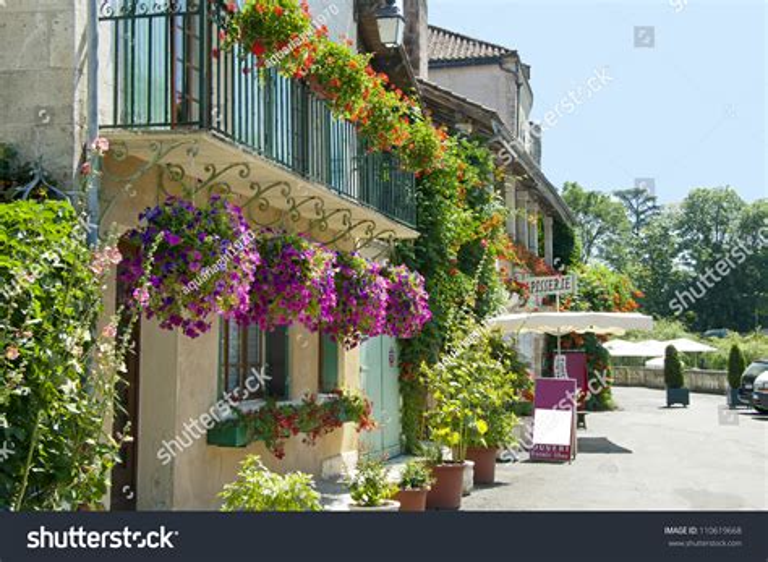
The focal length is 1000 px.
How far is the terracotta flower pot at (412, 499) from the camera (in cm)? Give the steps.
Endpoints: (395, 499), (427, 499)
Actual size ~ 29.2 cm
Size in pixels = 427 - 395 = 32 px
Distance from the camera = focal length * actual size / size in pixels = 1000 * 29.2 / 32 = 912.5 cm
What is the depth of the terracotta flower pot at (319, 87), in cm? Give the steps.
Endpoints: (308, 76), (329, 99)
Actual size ~ 31.4 cm
Size in pixels = sqrt((329 - 308)**2 + (99 - 76)**2) = 31 px
Distance from the camera = focal length * actual size / size in pixels = 1000 * 31.4 / 31 = 1012.9 cm
